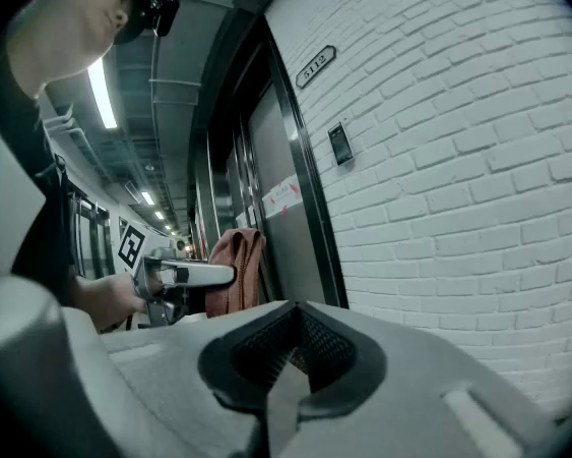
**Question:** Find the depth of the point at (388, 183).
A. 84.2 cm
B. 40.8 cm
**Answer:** B.

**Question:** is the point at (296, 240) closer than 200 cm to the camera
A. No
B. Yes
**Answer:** B.

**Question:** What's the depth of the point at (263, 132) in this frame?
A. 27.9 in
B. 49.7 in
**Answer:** B.

